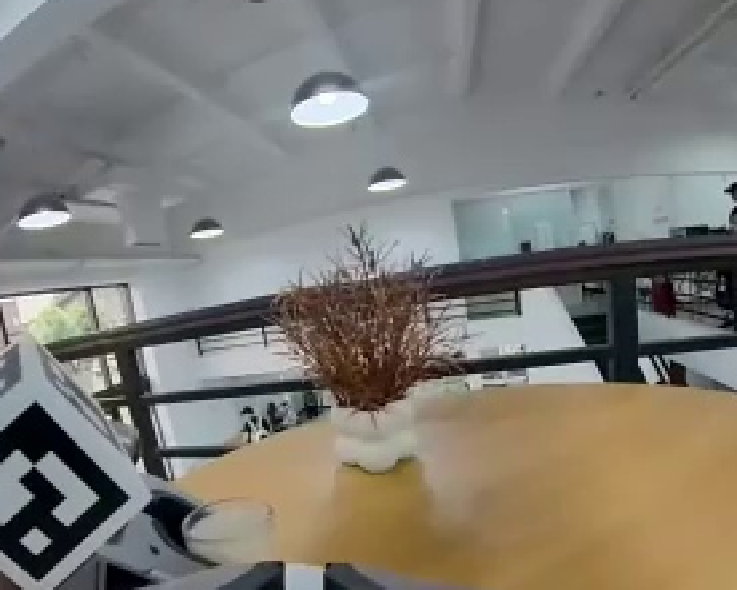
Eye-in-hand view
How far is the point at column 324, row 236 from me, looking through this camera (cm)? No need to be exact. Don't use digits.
six hundred twenty-eight centimetres

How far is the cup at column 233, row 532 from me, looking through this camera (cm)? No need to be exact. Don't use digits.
nineteen centimetres

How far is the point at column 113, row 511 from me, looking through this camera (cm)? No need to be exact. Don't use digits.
twelve centimetres

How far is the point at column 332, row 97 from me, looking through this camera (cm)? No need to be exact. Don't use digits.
two hundred fifty-one centimetres

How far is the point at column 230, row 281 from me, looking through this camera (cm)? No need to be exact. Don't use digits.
six hundred twenty-nine centimetres

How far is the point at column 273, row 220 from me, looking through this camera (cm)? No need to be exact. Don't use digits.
six hundred twenty-four centimetres

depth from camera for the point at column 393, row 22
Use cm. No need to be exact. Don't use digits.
four hundred four centimetres

